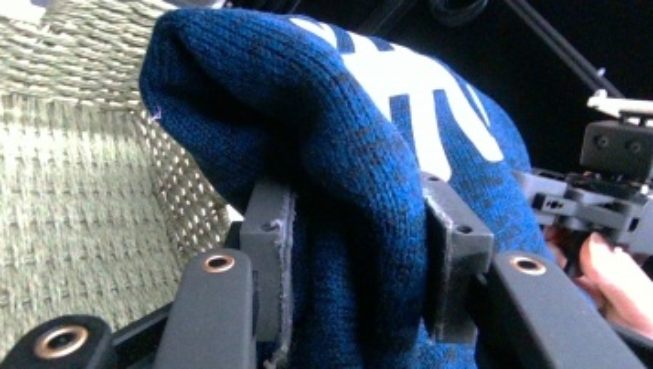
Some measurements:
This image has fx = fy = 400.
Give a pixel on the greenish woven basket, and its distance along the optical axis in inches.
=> (26, 210), 9.7 inches
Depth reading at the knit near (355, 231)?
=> approx. 3.3 inches
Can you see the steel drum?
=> nope
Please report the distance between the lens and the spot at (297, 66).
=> approx. 3.2 inches
